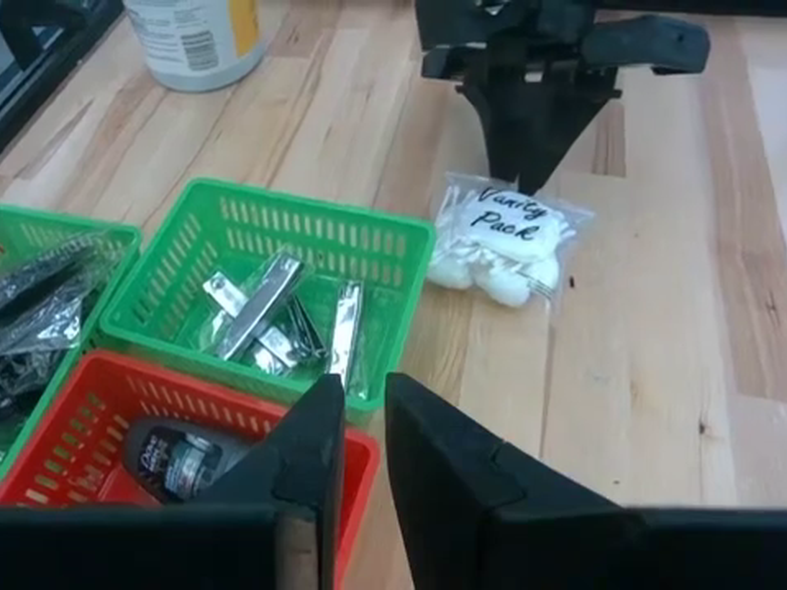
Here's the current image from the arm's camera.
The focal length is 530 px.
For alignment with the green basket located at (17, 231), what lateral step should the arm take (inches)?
About 8.0 in left, I think.
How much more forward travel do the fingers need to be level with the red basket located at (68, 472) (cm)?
Approx. 11.6 cm.
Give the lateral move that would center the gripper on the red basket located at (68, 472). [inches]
Roughly 5.3 in left for the red basket located at (68, 472).
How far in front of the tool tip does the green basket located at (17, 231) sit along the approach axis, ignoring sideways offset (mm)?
It's 232 mm.
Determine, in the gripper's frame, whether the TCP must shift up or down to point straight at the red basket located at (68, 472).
In the gripper frame, pointing straight at the red basket located at (68, 472) requires the gripper to move down.
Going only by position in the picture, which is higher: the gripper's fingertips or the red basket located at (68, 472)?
In the picture, the gripper's fingertips appear higher than the red basket located at (68, 472).
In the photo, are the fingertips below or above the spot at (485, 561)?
The fingertips appear above the spot at (485, 561) in the photo.
